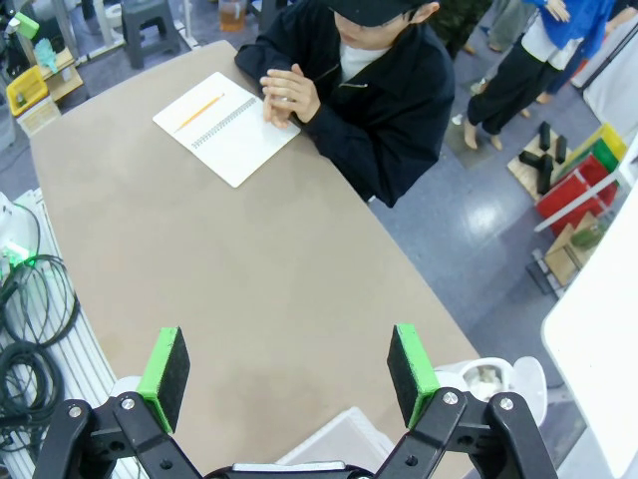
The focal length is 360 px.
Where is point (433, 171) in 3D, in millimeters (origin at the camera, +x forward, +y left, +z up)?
(1972, -648, 438)

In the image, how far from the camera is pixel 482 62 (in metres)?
2.496

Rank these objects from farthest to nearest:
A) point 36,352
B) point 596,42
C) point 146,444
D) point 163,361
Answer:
point 596,42
point 36,352
point 163,361
point 146,444

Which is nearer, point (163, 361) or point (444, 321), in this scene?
point (163, 361)

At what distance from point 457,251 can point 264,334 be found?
1.445 metres

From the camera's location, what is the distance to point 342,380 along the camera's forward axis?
2.028 ft

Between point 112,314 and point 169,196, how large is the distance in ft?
0.859

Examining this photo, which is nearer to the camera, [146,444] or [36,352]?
[146,444]

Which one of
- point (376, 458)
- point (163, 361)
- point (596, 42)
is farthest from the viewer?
point (596, 42)

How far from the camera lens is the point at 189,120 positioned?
75.9 centimetres

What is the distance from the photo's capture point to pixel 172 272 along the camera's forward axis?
2.093 feet

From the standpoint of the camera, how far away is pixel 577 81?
108.71 inches

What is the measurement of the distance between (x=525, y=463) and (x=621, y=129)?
402.4cm

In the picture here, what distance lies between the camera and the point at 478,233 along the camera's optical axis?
187.8cm

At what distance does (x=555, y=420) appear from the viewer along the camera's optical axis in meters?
1.556

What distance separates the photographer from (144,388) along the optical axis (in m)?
0.094

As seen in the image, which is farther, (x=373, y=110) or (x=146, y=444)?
(x=373, y=110)

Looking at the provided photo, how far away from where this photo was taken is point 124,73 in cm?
184.0

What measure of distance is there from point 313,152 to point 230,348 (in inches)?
17.53

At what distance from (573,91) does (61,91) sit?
13.869 ft

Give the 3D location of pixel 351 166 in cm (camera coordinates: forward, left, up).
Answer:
(76.5, -6.9, 17.6)

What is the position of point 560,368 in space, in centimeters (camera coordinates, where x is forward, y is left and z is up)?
(70.3, -57.9, -28.9)

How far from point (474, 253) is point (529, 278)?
402mm
